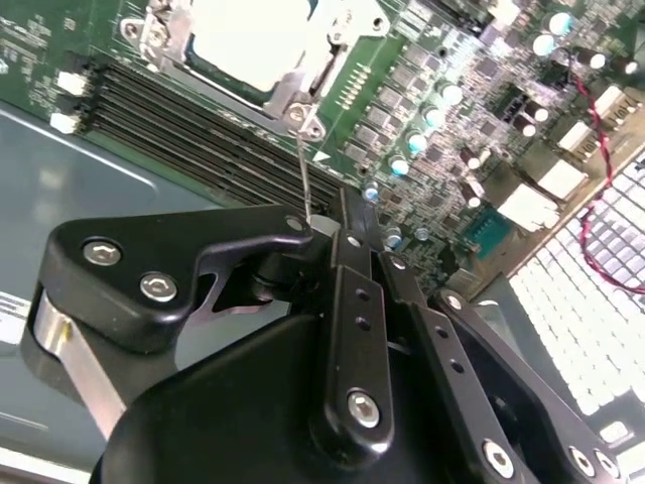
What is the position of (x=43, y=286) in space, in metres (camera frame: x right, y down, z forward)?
(-0.050, 0.008, 0.072)

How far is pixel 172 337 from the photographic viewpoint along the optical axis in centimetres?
7.2

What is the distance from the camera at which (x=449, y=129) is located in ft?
0.645

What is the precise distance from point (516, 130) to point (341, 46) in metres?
0.095

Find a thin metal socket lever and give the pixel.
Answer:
[303, 171]

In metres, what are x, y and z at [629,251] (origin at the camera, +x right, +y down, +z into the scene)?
(0.116, 0.004, 0.148)

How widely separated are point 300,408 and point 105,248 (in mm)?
45

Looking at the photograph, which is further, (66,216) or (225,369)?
(66,216)

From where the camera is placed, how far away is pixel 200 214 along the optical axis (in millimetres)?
95

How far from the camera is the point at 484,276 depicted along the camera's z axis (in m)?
0.215

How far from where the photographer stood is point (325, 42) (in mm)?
172

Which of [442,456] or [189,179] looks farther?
[189,179]

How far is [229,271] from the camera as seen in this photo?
9.7 centimetres

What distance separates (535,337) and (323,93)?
143 mm

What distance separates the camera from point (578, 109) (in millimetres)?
183

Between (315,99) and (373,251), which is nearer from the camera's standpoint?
(373,251)

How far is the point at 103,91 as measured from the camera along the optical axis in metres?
0.187

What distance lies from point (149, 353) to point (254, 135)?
14.9cm
